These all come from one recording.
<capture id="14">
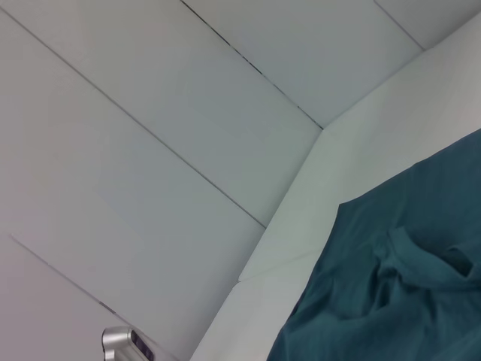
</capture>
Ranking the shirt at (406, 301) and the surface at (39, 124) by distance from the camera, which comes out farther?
surface at (39, 124)

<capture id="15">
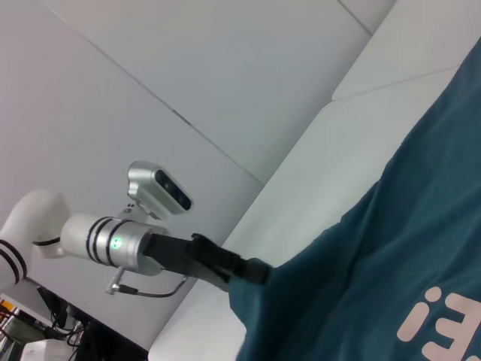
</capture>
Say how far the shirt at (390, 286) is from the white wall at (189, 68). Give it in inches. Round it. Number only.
25

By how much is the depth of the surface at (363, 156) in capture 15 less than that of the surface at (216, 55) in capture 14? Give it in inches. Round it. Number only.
28

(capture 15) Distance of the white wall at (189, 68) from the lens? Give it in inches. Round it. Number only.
35

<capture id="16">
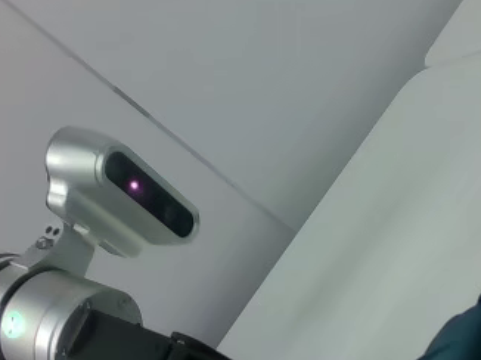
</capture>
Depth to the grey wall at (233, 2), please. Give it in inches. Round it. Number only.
37

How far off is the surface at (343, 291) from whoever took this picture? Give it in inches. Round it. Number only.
28

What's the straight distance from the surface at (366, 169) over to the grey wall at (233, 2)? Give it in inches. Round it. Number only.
9

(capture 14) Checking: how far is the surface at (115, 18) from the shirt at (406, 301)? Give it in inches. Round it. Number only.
42

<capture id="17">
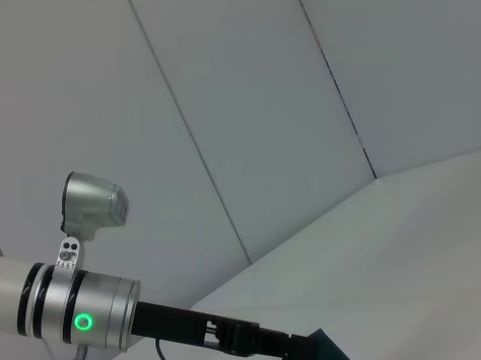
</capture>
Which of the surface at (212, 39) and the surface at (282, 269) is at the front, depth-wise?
surface at (282, 269)

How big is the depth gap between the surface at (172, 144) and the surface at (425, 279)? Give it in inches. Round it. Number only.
17

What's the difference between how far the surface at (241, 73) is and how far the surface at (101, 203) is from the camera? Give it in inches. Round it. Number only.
29

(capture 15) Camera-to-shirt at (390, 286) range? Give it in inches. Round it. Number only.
16

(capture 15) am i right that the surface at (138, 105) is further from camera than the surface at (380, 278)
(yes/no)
Yes

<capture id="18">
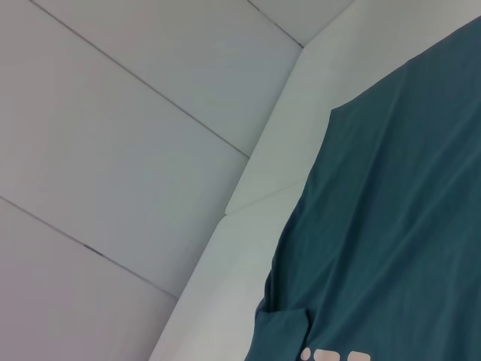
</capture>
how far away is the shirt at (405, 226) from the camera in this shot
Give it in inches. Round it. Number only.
18

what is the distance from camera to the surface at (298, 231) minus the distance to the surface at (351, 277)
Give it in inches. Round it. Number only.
6

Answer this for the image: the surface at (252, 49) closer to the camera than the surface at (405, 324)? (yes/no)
No

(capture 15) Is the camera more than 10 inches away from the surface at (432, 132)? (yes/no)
Yes

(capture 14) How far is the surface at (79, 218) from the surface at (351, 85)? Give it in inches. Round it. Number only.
31

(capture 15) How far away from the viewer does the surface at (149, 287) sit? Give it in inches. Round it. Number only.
34

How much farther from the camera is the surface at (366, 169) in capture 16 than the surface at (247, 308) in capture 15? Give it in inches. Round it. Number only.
14

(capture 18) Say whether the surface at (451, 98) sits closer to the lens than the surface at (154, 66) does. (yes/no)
Yes

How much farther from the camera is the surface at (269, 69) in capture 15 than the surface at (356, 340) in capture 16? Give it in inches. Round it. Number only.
12

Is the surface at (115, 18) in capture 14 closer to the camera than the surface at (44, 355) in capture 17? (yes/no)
No

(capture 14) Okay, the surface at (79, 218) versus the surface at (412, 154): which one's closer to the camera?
surface at (412, 154)

